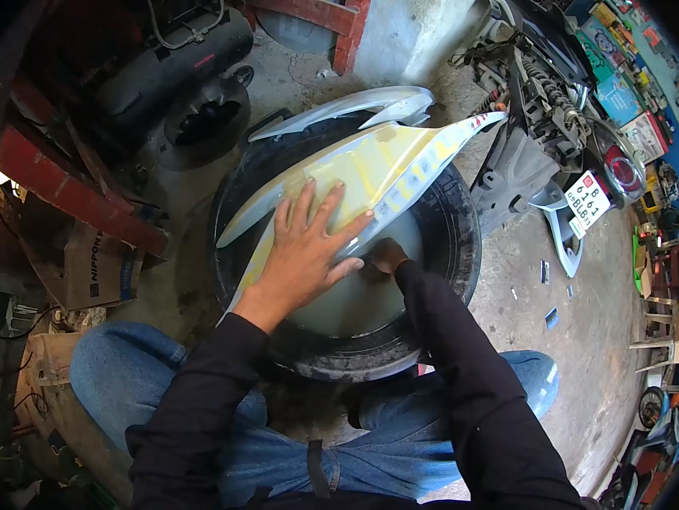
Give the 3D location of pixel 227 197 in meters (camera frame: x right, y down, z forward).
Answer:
(-0.184, -0.096, 0.397)

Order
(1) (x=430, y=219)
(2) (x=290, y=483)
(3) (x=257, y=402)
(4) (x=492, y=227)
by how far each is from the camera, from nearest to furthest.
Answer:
(2) (x=290, y=483), (3) (x=257, y=402), (1) (x=430, y=219), (4) (x=492, y=227)

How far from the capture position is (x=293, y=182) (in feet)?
1.13

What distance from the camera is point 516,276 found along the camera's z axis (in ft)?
2.40

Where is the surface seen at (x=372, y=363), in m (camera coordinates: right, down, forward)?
(0.055, 0.175, 0.397)

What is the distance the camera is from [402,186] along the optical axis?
0.35 m

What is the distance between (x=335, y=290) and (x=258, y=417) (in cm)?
30.6

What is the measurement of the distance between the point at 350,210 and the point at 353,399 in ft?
1.55

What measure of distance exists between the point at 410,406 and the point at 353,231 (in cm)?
35.3

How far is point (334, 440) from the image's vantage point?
55.2cm

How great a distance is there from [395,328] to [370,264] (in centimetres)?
14.0

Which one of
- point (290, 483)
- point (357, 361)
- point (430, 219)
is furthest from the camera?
point (430, 219)

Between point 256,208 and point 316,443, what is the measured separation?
37.7 cm

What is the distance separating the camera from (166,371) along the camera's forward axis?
24.6 cm

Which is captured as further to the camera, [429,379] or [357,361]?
[429,379]

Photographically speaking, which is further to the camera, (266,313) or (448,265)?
(448,265)

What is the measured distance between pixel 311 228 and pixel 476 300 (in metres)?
0.60

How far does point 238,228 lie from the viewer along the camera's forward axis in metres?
0.36

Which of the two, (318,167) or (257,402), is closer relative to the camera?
(318,167)

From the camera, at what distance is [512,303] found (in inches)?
27.82

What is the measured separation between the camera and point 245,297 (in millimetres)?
274

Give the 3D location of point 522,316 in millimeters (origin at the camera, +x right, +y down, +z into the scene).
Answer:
(616, 201, 703)

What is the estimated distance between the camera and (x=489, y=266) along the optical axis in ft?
2.36
